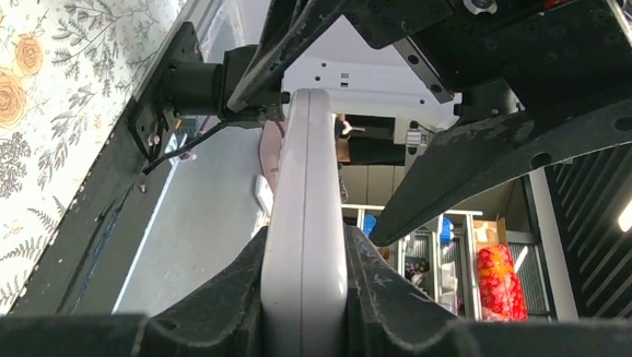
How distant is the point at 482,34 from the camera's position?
19.6 cm

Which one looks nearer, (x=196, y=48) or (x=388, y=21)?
(x=388, y=21)

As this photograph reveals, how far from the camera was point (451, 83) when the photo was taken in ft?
0.778

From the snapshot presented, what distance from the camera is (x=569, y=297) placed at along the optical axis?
4.185 meters

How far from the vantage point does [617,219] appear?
373.6 cm

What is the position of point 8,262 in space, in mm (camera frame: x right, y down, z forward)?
(-220, 60, 336)

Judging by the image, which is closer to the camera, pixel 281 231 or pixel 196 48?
pixel 281 231

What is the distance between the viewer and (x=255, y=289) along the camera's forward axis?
9.5cm

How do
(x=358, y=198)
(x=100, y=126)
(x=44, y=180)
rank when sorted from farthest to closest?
1. (x=358, y=198)
2. (x=100, y=126)
3. (x=44, y=180)

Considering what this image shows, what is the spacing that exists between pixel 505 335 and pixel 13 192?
1.242 feet

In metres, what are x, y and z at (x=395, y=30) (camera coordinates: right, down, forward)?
(0.036, -0.068, 0.214)

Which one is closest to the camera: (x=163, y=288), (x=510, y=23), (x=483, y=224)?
(x=510, y=23)

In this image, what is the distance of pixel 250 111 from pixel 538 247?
179.33 inches

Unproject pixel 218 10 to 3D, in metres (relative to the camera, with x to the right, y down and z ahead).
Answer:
(-0.150, -0.258, 0.719)

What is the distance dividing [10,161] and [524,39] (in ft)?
1.106

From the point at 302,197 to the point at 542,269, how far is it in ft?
15.758

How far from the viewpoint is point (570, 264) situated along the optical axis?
4296mm

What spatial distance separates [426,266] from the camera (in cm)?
423.1

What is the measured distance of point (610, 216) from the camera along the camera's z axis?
383.9 centimetres

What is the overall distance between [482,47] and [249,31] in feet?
2.397

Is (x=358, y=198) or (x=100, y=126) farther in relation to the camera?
(x=358, y=198)

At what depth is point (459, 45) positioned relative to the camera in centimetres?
22.0
